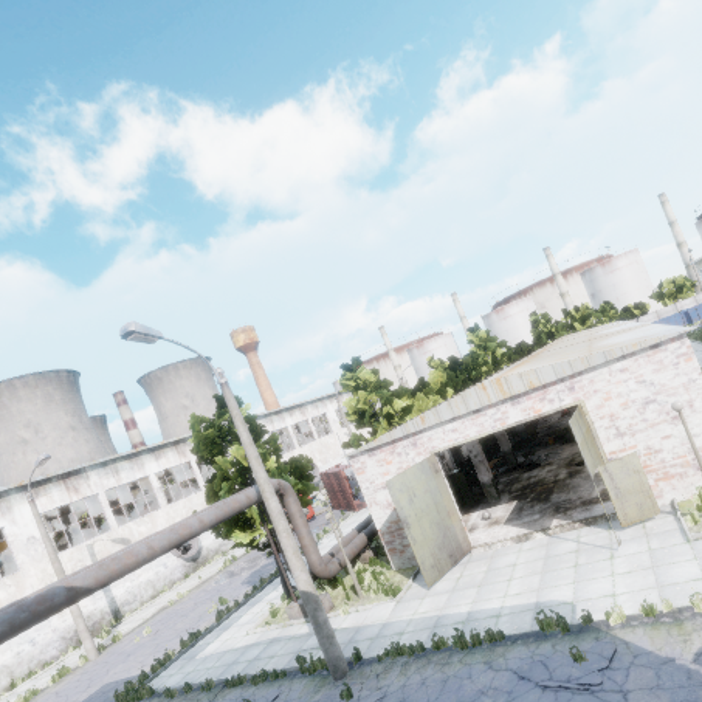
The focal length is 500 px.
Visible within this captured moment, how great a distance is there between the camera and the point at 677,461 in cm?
1450

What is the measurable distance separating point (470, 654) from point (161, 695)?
11729 mm

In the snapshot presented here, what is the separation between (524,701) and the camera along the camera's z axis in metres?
8.78

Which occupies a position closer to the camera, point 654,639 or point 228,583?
point 654,639

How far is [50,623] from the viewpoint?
91.2 ft

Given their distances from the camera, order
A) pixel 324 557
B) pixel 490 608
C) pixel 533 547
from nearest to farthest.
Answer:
pixel 490 608 < pixel 533 547 < pixel 324 557

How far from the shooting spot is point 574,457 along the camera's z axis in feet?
79.9

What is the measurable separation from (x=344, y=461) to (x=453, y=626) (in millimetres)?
47005

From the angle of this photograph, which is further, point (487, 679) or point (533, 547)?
point (533, 547)

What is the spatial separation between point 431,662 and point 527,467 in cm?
1649

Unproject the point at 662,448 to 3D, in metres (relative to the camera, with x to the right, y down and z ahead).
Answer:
(9.88, 3.14, 14.68)

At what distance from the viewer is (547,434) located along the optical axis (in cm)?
3307

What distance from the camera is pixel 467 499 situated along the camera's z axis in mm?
23711

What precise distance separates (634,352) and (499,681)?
1047 centimetres

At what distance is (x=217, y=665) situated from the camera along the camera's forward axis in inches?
671

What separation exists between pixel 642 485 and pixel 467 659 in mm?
7560

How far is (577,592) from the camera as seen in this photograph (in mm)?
11802

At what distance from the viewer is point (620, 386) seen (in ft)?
49.8

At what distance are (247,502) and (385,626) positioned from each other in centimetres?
606

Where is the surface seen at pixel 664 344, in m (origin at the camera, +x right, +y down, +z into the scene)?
(9.66, -0.13, 14.59)

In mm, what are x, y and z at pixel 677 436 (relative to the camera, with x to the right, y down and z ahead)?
(10232, 2713, 14484)

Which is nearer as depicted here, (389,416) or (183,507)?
(389,416)

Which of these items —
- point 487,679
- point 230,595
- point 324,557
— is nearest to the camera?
point 487,679
